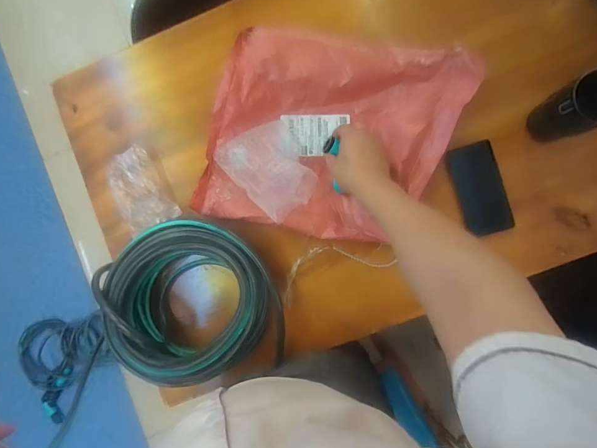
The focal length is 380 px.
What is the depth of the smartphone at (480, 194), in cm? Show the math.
Opposite edges: (464, 145), (493, 234)
Actual size across the line of sight ≈ 16.9 cm
Size in the image = √((493 - 464)² + (234 - 145)²) = 94 px
Depth = focal length × actual size / size in the image = 380 × 16.9 / 94 = 68.3 cm
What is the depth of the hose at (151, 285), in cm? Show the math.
Opposite edges: (95, 299), (280, 299)
Actual size across the line of sight ≈ 32.2 cm
Size in the image = 280 - 95 = 185 px
Depth = focal length × actual size / size in the image = 380 × 32.2 / 185 = 66.1 cm
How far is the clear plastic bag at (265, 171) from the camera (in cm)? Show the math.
Opposite edges: (242, 132), (300, 206)
Actual size across the line of sight ≈ 16.6 cm
Size in the image = √((300 - 242)² + (206 - 132)²) = 94 px
Depth = focal length × actual size / size in the image = 380 × 16.6 / 94 = 67.1 cm
